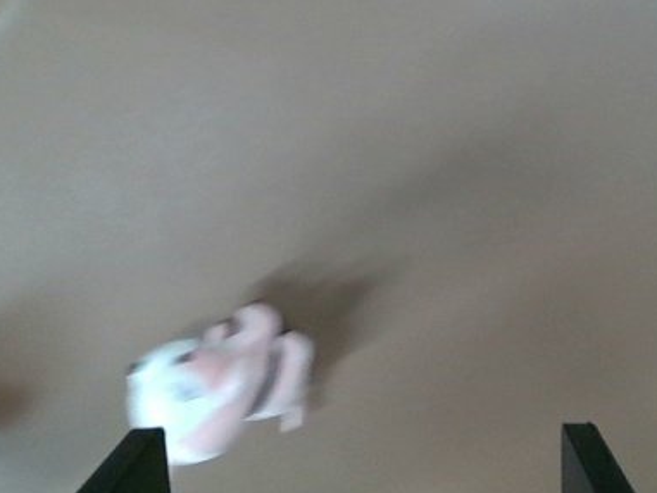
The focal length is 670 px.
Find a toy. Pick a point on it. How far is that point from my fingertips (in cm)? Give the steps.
Where the fingertips would meet: at (365, 435), depth ≈ 16.4 cm
Toy: at (195, 388), depth ≈ 59.0 cm
Ahead = object depth − fingertip depth = 59.0 − 16.4 = 42.6 cm
Right of the fingertips ≈ -17.9 cm
Down from the fingertips ≈ 11.5 cm
Straight-line distance = √(ahead² + right² + down²) = √(42.6² + (-17.9)² + 11.5²) = 47.6 cm
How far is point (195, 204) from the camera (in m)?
0.693
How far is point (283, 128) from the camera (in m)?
0.646
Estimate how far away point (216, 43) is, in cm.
62.9
